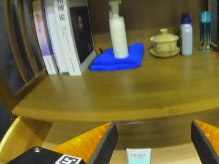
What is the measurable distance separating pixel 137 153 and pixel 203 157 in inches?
7.94

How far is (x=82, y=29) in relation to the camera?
426 mm

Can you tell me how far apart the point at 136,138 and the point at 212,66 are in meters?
0.26

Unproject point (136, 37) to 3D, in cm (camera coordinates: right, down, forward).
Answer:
(8.9, -17.4, 50.2)

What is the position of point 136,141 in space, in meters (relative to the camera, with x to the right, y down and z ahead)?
(0.048, 0.149, 0.308)

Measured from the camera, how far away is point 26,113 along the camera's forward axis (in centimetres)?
28.7

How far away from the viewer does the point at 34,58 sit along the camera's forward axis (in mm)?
387

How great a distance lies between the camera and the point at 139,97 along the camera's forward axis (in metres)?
0.28

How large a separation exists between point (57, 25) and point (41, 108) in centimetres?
22.2

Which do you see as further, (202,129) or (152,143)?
(152,143)

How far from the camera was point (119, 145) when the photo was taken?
0.31 metres

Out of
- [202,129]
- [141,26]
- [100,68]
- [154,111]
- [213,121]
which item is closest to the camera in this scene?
[202,129]

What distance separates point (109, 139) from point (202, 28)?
17.03 inches

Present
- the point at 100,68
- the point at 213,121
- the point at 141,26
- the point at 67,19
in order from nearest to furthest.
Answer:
the point at 213,121
the point at 67,19
the point at 100,68
the point at 141,26

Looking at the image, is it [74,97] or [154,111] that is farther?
[74,97]

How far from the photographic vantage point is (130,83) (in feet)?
1.06

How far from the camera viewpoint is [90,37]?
49.3 cm

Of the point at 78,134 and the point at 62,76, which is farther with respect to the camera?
the point at 62,76

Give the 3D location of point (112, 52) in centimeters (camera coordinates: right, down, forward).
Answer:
(0.9, -10.6, 47.5)

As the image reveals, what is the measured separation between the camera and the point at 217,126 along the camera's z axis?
0.27 m

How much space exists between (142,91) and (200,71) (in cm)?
14.6

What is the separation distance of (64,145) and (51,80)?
1.066 ft

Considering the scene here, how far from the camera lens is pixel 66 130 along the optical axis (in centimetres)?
37.9
